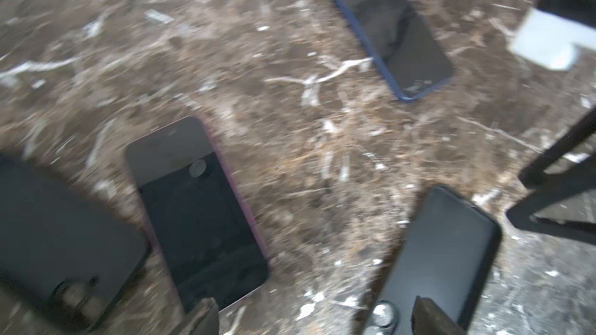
### If the picture were reflected across its vertical centre line, is the blue-edged phone near column 414, row 64 then to the right or left of the maroon-edged phone near column 205, row 233?
left

### Someone directly behind the camera, looking where it looks, wants to face the maroon-edged phone near column 205, row 233. Should they turn right or left?
left

### To separate the blue-edged phone near column 414, row 64 from the gripper, is it good advice to move the blue-edged phone near column 414, row 64 toward the camera image's left?
no

### After a horizontal flip of this frame, like a selfie preview, where would the black phone case near column 442, row 263 appear: left or right?
left

### If this image loads line by line from the bottom up, which of the blue-edged phone near column 414, row 64 or the maroon-edged phone near column 205, row 233 appears on screen first?
the maroon-edged phone

### Could the gripper sweep through the whole left half of the photo and hit the black phone case near column 442, row 263?
no

